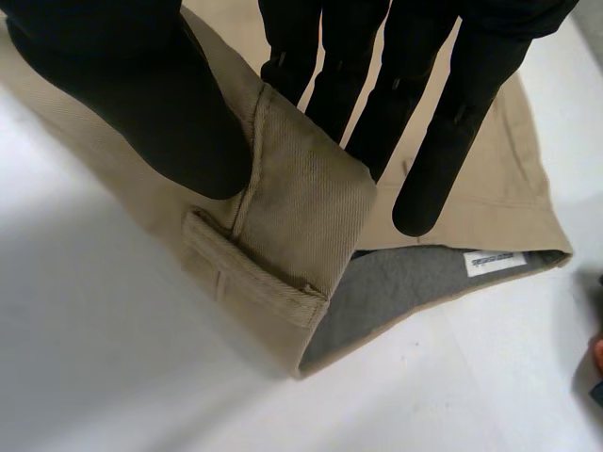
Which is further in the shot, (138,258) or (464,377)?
(464,377)

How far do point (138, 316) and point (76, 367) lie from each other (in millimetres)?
28

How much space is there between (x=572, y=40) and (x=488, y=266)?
47.4cm

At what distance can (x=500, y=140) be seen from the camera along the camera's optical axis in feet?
1.082

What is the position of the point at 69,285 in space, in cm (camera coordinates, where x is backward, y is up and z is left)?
(-14.9, -2.6, 9.3)

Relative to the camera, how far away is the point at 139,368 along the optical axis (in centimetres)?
15.2

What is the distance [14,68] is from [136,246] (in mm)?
89

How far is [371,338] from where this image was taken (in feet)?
0.678

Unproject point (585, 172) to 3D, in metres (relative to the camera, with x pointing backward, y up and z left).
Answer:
(-0.408, 0.056, -0.319)

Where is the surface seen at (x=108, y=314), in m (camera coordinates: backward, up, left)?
(-0.153, -0.038, 0.078)

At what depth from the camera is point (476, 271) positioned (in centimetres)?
26.3

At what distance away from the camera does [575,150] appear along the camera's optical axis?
413 millimetres

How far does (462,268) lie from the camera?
0.256 meters

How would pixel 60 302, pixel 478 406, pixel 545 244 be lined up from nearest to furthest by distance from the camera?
1. pixel 60 302
2. pixel 478 406
3. pixel 545 244

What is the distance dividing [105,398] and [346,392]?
111 millimetres

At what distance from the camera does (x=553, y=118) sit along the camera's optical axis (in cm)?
41.4

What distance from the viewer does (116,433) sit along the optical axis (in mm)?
141

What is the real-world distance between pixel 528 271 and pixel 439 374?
13.2 cm

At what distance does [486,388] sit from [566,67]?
0.469 metres

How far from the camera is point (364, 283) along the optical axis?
0.707 ft

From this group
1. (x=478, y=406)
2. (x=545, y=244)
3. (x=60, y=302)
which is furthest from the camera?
(x=545, y=244)

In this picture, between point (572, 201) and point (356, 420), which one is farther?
point (572, 201)

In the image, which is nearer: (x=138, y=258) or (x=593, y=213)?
(x=138, y=258)
